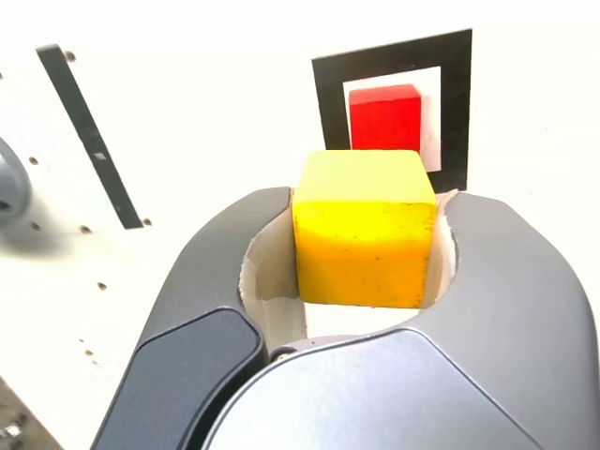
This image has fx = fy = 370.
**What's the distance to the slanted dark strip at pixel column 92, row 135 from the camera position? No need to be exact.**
283 mm

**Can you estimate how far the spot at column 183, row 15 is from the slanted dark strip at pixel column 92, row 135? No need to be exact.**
119 mm

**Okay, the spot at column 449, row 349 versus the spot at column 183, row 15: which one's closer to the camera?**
The spot at column 449, row 349

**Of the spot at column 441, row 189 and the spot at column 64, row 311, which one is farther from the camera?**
The spot at column 64, row 311

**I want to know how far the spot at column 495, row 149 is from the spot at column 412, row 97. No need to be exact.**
86 mm

